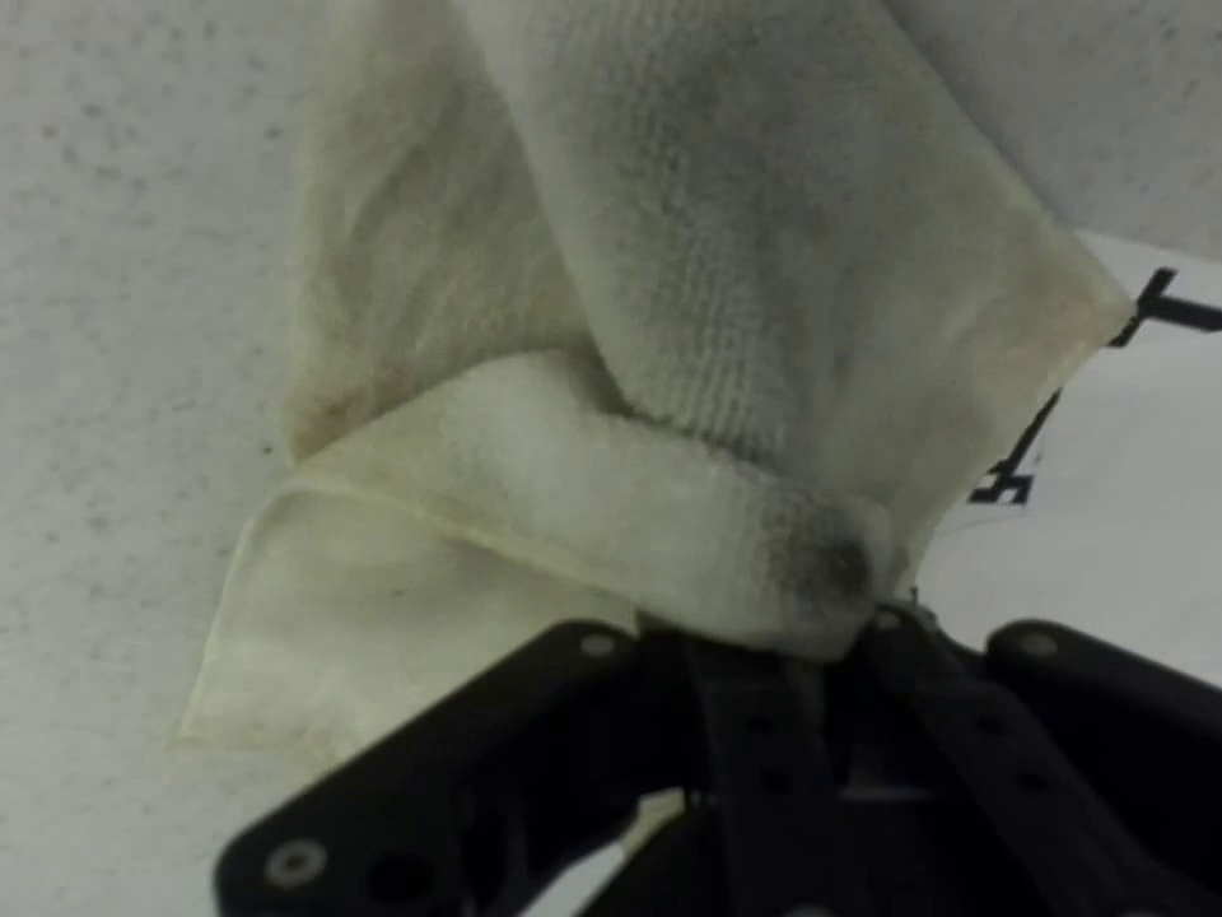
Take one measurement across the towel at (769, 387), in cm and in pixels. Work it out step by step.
True size: about 16.5 cm
Opposite edges: (290, 387), (1055, 387)
Size in the image = 1055 - 290 = 765 px
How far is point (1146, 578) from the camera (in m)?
0.286
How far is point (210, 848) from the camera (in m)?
0.269
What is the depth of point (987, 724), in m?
0.097
